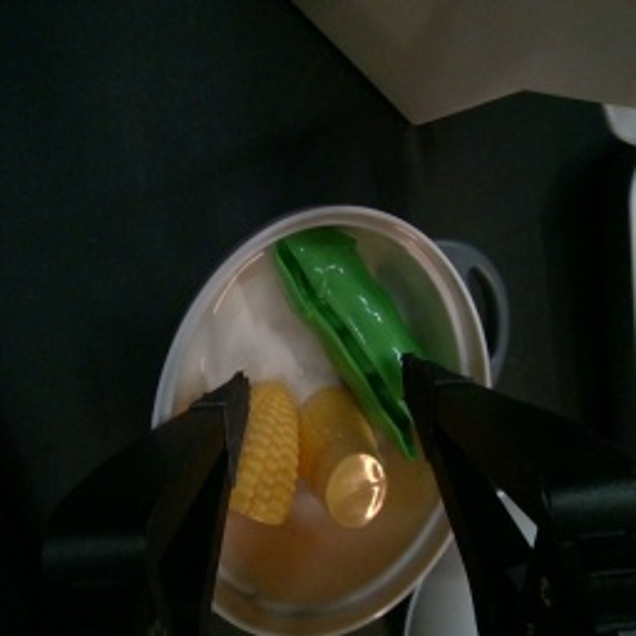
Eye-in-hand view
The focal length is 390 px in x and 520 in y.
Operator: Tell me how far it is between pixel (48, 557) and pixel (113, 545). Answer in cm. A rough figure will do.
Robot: 1 centimeter
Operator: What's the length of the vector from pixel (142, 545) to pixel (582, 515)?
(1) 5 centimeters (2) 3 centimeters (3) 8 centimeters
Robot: 3
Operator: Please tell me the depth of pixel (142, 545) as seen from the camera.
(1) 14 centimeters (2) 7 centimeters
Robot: 2
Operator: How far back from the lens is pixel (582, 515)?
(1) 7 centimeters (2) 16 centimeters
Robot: 1
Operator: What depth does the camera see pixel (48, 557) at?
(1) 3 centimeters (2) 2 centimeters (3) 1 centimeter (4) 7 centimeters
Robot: 4
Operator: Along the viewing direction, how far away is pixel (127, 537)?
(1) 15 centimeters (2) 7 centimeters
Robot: 2
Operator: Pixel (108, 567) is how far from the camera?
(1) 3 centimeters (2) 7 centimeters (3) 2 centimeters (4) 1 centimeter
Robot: 2
